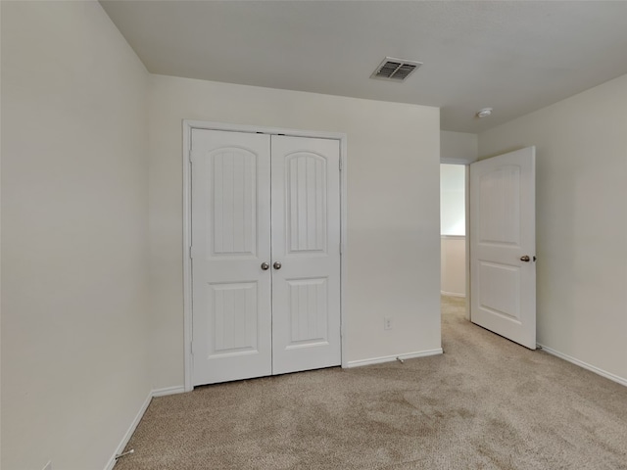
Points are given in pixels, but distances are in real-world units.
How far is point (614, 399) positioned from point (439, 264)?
4.74 feet

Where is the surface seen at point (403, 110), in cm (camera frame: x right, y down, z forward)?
(81, -113, 263)

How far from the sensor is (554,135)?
2.73m

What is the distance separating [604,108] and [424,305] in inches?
85.4

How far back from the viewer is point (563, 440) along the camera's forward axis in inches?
64.2

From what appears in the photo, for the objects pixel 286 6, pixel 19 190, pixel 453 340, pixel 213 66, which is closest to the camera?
pixel 19 190

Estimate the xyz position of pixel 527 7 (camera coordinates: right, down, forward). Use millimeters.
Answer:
(1079, -1148, 1457)

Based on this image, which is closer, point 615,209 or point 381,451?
point 381,451

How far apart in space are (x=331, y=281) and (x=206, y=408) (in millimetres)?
1285

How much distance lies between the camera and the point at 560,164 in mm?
2688

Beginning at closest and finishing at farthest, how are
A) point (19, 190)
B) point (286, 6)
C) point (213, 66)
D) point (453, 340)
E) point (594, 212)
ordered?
point (19, 190), point (286, 6), point (213, 66), point (594, 212), point (453, 340)

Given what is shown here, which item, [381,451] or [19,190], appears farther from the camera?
[381,451]

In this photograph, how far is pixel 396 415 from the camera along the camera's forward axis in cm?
186

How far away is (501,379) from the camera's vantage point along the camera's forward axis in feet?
7.49

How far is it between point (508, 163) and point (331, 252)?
2113 millimetres

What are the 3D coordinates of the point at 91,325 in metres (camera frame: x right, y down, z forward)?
(-1.02, 0.42, 1.33)

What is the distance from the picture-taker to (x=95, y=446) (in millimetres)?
1358

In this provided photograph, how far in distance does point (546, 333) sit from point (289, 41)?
3405 mm

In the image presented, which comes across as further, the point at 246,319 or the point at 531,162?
the point at 531,162

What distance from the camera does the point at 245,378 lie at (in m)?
2.30

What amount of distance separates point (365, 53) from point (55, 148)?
5.71 ft

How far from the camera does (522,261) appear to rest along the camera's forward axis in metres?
2.84

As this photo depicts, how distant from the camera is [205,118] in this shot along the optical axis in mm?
2180
